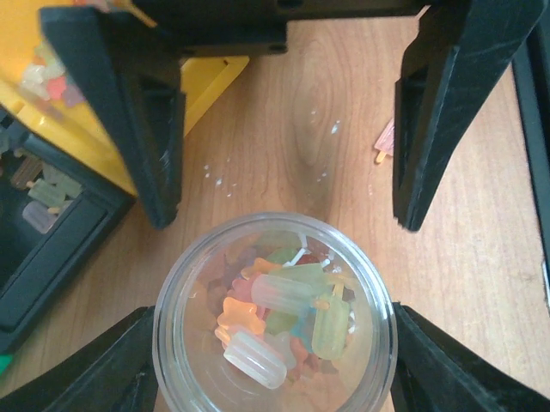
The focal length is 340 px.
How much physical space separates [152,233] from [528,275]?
235mm

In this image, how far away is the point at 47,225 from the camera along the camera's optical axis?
24.5 centimetres

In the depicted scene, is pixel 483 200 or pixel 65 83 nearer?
pixel 483 200

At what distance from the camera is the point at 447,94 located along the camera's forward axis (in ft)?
0.318

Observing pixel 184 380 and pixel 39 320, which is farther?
pixel 39 320

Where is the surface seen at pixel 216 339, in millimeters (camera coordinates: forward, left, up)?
(102, 17, -40)

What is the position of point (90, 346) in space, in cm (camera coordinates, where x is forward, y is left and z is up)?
(7.0, 3.8, -2.9)

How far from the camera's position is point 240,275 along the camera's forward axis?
0.107 meters

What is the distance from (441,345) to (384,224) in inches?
5.76

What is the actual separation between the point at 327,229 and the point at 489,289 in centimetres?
14.9

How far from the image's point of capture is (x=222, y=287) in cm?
10.6

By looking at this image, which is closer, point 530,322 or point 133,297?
point 530,322

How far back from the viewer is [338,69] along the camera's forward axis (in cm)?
24.2

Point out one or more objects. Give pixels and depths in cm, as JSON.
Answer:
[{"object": "yellow-orange plastic bin", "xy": [206, 86], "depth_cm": 21.7}]

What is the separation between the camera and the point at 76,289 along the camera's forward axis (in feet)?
0.770

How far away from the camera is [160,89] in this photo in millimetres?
142

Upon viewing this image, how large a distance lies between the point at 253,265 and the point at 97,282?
0.176 metres

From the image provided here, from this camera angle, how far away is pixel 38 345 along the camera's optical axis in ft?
0.752
